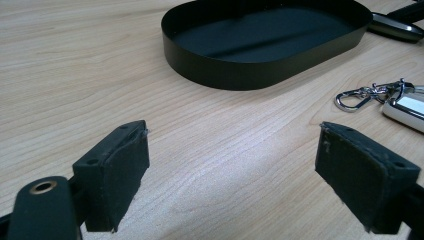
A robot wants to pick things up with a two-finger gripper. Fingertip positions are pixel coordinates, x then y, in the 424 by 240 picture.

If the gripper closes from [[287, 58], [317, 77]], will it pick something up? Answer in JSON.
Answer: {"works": true}

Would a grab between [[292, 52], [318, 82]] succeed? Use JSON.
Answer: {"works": true}

